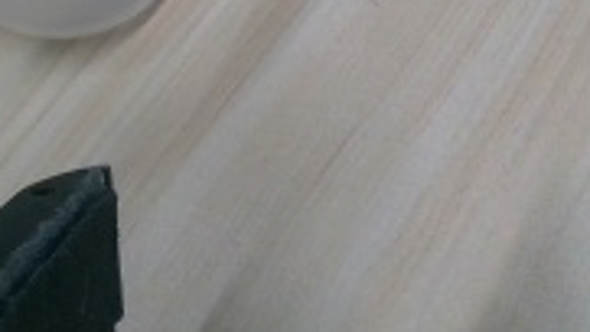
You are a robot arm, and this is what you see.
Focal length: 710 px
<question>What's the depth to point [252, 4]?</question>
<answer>About 16.0 centimeters.</answer>
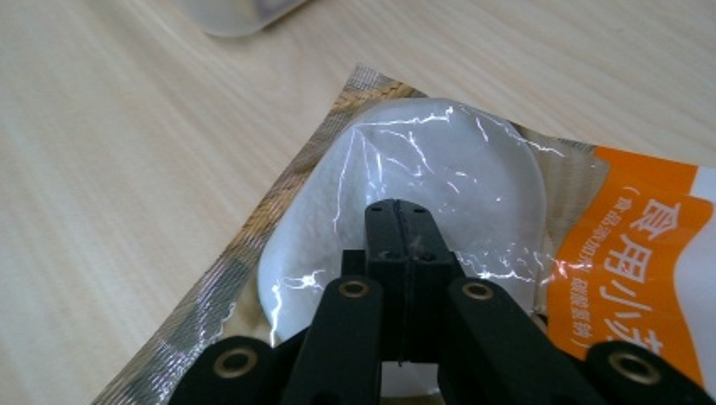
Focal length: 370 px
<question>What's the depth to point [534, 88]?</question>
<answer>About 16.7 centimeters.</answer>
